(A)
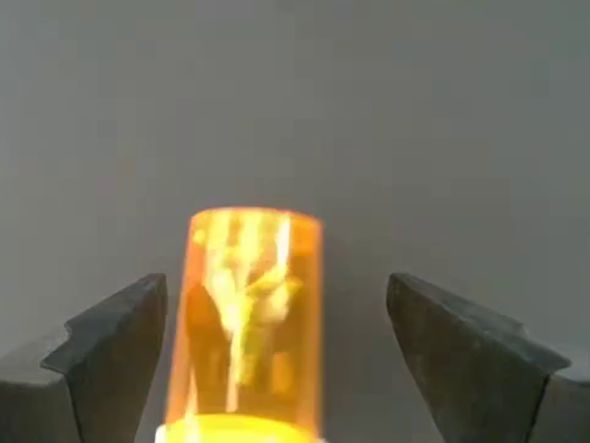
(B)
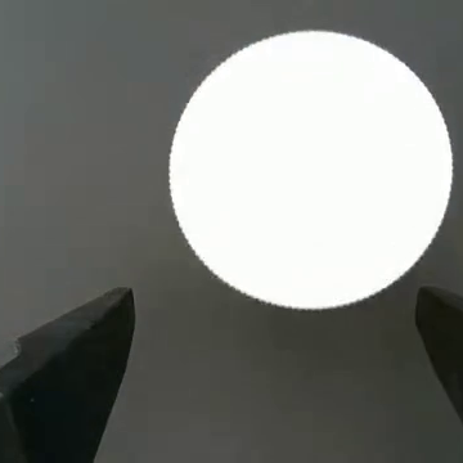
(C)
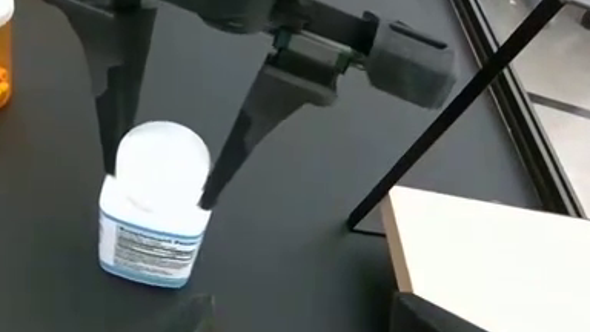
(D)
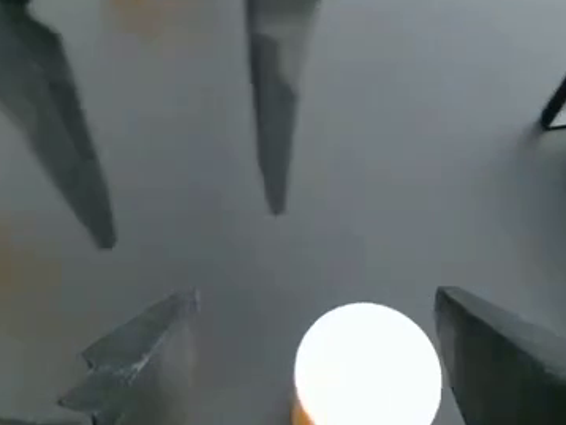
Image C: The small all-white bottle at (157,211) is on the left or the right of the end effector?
Left
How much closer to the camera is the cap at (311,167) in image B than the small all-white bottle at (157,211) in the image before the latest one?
0.147 m
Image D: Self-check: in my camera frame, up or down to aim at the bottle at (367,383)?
Down
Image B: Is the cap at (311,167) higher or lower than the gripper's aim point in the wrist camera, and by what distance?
Up: 0.041 m
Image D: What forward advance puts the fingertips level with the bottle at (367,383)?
0.035 m
